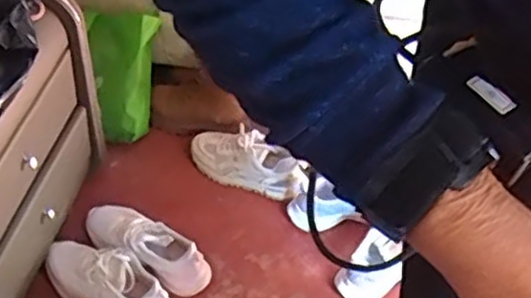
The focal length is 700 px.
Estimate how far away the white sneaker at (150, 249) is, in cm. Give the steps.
Edges: (89, 210), (209, 283)
Physical size across the line of sight ≈ 25.6 cm
Size in the image = sqrt((209 - 89)^2 + (283 - 210)^2) = 140 px
Distance from the camera = focal length * physical size / size in the image = 700 * 25.6 / 140 = 128.0 cm
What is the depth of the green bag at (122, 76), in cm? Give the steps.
Edges: (122, 13), (118, 142)
Physical size across the line of sight ≈ 26.8 cm
Size in the image = sqrt((122 - 118)^2 + (142 - 13)^2) = 129 px
Distance from the camera = focal length * physical size / size in the image = 700 * 26.8 / 129 = 145.4 cm
